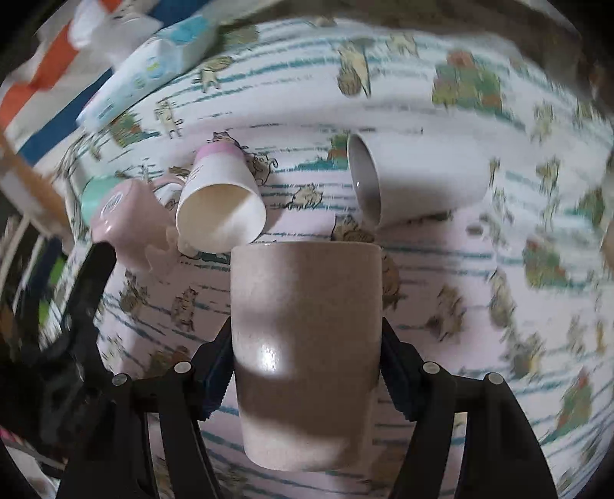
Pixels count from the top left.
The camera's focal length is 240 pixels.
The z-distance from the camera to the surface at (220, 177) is 6.6 in.
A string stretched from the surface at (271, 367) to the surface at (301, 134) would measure 8.3 in.
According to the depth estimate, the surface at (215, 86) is 6.4 in from the camera.
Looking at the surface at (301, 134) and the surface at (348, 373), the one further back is the surface at (301, 134).
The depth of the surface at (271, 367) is 3.0 in.
